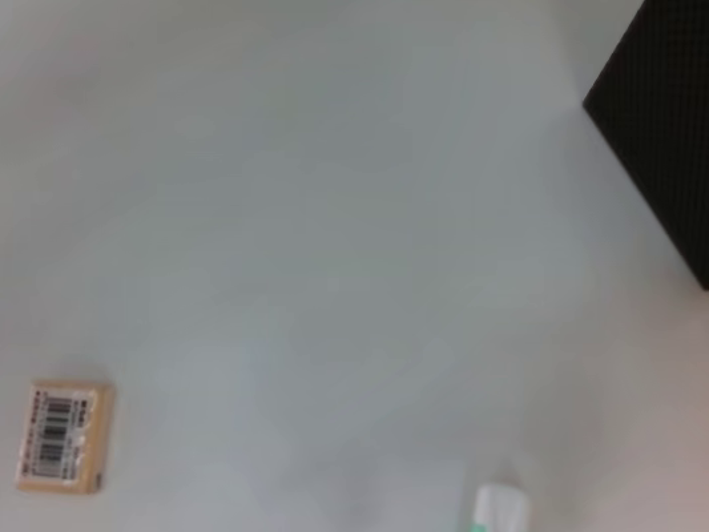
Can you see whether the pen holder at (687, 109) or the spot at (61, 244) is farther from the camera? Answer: It would be the spot at (61, 244).
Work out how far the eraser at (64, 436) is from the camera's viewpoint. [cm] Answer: Depth: 23.3 cm.
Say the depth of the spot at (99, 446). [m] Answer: It's roughly 0.237 m from the lens.
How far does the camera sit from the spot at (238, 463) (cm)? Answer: 24.0 cm or so.
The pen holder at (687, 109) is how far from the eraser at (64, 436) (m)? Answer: Around 0.192 m.
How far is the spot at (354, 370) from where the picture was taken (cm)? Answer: Looks like 24.5 cm.
